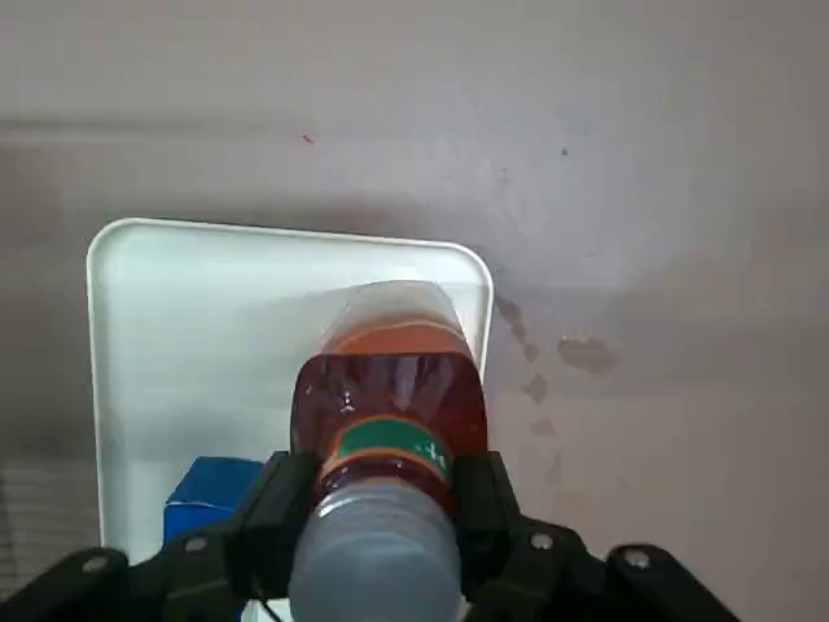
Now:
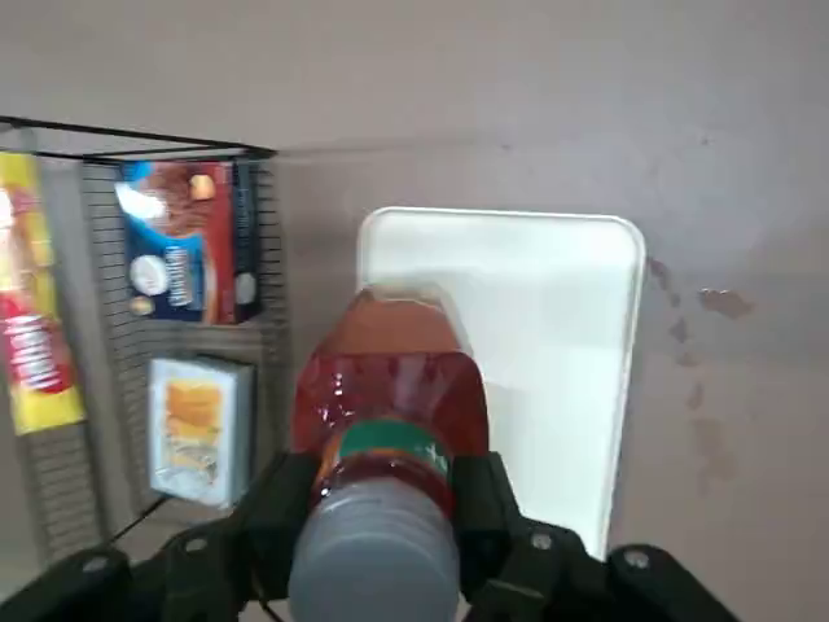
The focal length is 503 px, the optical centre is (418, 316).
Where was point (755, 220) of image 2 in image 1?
[620, 254]
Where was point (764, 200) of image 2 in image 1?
[630, 229]
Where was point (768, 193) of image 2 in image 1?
[634, 221]
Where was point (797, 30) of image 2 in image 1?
[664, 24]
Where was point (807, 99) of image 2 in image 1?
[675, 110]
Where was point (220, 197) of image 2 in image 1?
out of view
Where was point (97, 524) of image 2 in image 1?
out of view
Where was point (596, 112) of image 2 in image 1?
[431, 100]
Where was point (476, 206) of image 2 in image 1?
[269, 220]
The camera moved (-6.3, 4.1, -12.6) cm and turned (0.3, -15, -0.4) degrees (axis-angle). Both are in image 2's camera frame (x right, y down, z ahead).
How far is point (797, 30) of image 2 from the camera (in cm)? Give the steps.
Match in image 1: (664, 24)
Lens distortion: small
Corrected for the turn = (664, 24) rotated by (-0.3, 15, 0.4) degrees = (858, -25)
Parallax in x = 858 - 797 = 61 px
Pixels from centre = 858 - 418 = 440 px
Depth = (focal length * move right - pixels from centre * move ahead) / parallax = (503 * (-6.3) - 440 * (-12.6)) / 61 = (-3168.9 - (-5544)) / 61 = 2375.1 / 61 = 38.9 cm
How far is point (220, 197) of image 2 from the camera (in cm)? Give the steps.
Match in image 1: out of view, so can't triangulate
Estimated depth ≈ 46.1 cm
